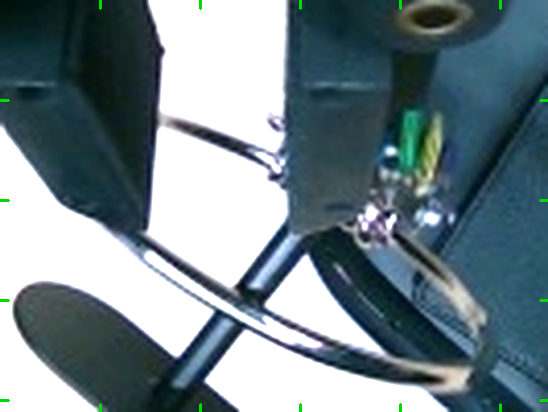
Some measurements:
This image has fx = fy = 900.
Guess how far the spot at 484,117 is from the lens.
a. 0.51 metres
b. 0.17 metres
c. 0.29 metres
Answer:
c
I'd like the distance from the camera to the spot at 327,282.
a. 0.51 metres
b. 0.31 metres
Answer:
b
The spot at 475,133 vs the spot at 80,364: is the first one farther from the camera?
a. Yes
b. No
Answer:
a
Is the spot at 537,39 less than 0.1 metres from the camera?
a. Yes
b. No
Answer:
b
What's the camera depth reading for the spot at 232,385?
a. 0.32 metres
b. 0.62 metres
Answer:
a
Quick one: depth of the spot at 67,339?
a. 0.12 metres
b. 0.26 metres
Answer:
a
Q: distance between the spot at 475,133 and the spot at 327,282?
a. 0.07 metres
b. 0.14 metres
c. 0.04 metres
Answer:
a
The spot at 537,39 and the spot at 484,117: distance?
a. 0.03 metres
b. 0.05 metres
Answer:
a
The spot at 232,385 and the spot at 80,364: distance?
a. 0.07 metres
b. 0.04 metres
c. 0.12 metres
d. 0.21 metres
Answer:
d
